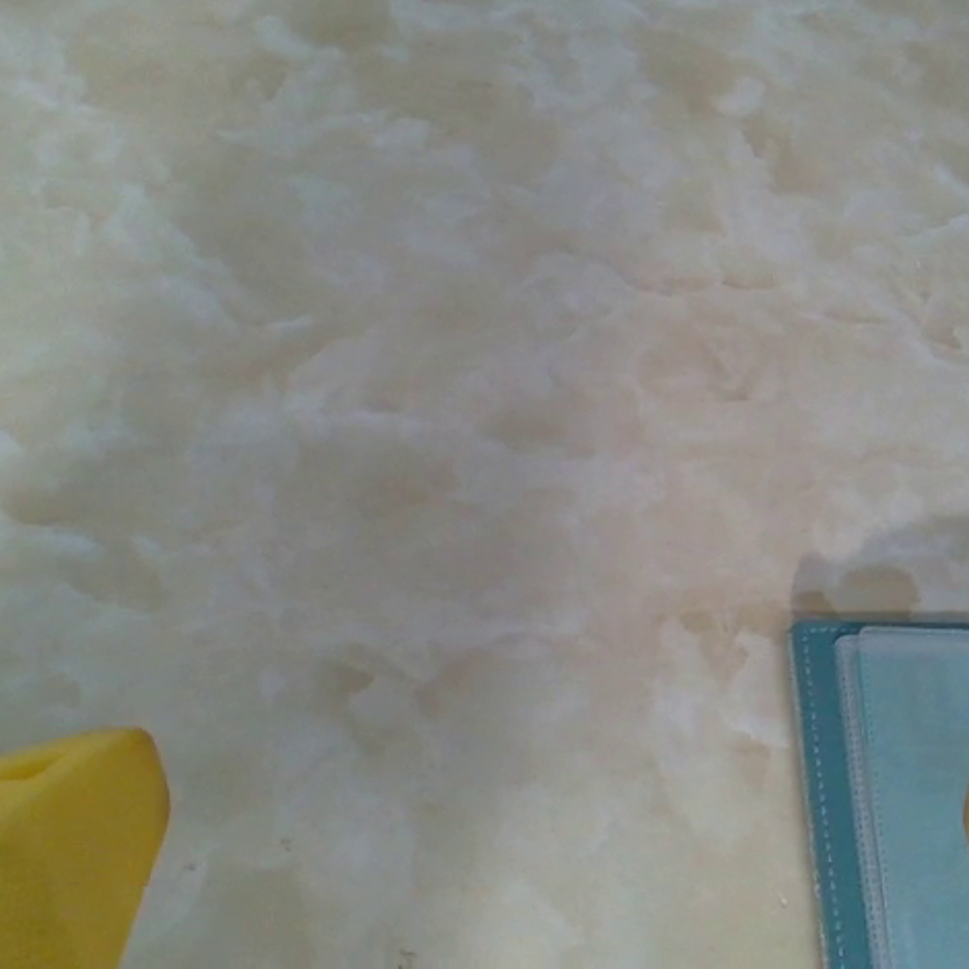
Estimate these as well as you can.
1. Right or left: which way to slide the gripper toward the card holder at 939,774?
Right for the card holder at 939,774.
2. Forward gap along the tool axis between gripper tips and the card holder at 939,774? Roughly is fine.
About 3 inches along the axis.
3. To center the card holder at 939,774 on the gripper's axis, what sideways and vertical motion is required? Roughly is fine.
Shift 4 inches to the right and 4 inches down.
